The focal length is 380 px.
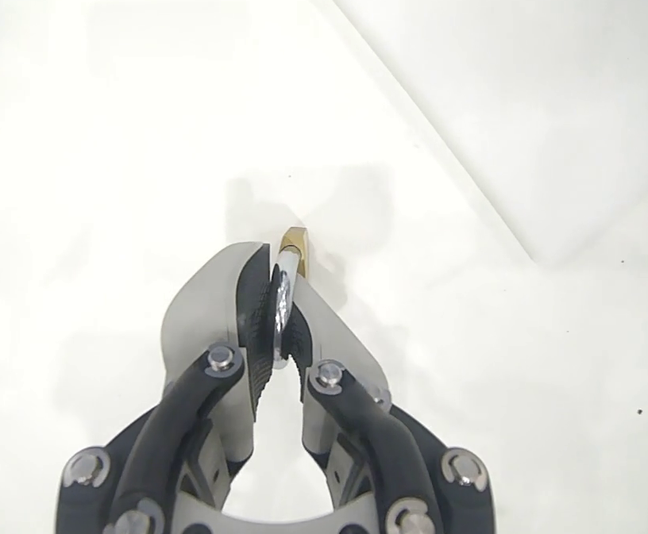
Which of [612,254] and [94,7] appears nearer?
[94,7]

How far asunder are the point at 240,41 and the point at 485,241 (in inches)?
5.21

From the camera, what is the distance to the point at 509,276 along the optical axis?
0.579 feet

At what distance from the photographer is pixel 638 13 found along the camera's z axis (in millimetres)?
158

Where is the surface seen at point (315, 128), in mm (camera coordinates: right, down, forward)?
(-4, -57, 158)

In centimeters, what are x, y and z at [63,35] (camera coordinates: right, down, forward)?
(-10.8, -9.7, 14.4)

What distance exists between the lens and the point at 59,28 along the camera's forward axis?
144 mm

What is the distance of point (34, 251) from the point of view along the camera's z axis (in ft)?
0.521

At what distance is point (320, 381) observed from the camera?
8.5 cm

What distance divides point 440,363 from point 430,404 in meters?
0.021

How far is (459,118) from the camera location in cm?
16.2

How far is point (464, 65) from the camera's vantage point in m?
0.158

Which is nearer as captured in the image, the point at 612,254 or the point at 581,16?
the point at 581,16

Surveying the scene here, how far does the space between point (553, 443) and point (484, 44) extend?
189 millimetres

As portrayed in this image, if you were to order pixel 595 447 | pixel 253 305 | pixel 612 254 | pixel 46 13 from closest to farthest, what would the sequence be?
pixel 253 305 → pixel 46 13 → pixel 612 254 → pixel 595 447

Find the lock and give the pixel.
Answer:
(297, 241)

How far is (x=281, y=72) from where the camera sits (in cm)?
15.4

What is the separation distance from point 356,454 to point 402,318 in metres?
0.102
